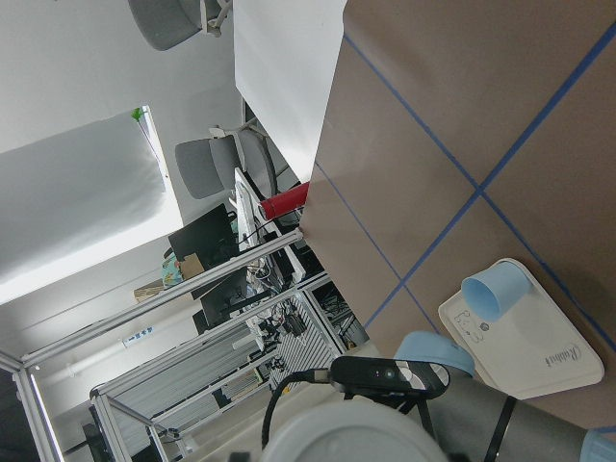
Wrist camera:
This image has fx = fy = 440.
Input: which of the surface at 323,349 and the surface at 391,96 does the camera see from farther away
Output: The surface at 323,349
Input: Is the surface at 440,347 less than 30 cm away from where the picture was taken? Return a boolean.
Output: False
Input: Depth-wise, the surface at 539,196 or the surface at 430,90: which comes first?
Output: The surface at 539,196
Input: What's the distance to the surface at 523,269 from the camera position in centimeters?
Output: About 68.9 cm
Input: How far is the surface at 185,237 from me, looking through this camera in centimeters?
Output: About 221.6 cm
